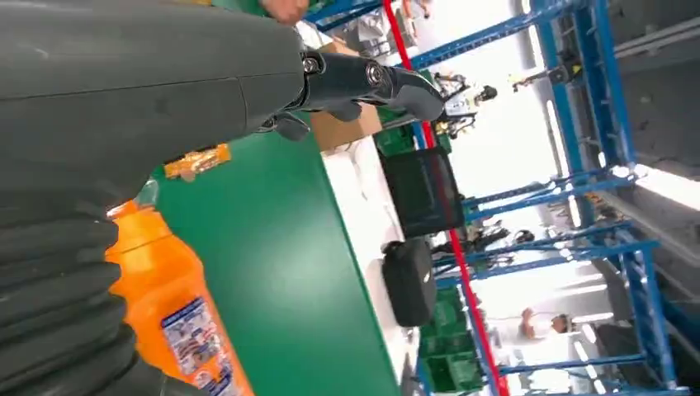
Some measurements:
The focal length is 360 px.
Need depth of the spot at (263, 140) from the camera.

59.9 cm

